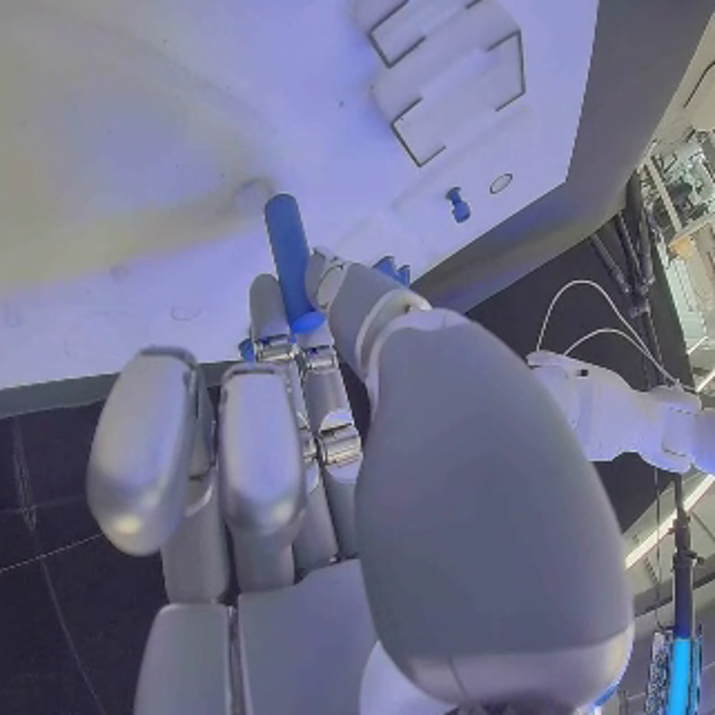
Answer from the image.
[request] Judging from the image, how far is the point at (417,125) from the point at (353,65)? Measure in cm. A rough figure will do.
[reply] 4 cm
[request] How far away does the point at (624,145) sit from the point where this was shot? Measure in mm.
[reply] 227 mm
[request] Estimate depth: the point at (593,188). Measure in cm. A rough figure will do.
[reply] 31 cm
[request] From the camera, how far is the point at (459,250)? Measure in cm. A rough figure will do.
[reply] 34 cm
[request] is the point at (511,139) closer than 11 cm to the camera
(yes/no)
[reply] no
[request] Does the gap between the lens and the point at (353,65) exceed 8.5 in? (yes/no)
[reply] no
